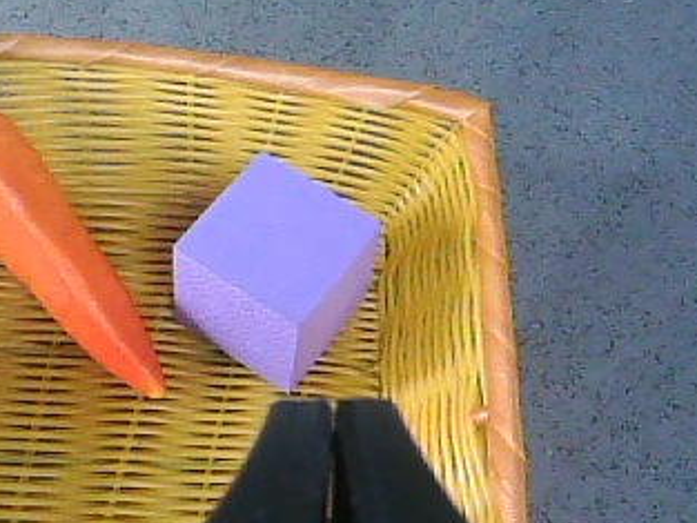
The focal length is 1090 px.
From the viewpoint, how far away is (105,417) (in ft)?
1.442

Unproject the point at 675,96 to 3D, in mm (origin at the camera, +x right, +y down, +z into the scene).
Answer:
(178, -90, 599)

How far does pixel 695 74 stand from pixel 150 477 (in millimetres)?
375

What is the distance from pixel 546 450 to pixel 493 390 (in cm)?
7.9

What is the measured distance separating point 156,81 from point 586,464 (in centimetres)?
24.6

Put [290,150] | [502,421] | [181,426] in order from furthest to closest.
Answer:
[290,150] > [181,426] > [502,421]

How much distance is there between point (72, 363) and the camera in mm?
449

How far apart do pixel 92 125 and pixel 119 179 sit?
0.027 metres

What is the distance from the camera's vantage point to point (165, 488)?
1.411 ft

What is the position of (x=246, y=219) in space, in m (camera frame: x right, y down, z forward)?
(-0.040, -0.017, 0.427)

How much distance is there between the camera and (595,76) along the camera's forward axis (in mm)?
598

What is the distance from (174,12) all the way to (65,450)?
0.832ft

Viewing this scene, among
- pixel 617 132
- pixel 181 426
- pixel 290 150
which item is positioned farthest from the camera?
pixel 617 132

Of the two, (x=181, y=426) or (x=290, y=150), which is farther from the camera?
(x=290, y=150)

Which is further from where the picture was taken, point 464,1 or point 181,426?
point 464,1

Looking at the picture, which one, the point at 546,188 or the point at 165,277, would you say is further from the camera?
the point at 546,188

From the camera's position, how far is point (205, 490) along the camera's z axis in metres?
0.431

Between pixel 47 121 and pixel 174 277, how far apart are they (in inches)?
3.74

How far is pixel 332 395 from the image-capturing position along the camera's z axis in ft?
1.510

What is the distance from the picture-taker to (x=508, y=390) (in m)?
0.407

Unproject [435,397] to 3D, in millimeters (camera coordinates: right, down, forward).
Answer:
(34, 53, 435)

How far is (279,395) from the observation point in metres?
0.456

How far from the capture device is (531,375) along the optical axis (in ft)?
1.614
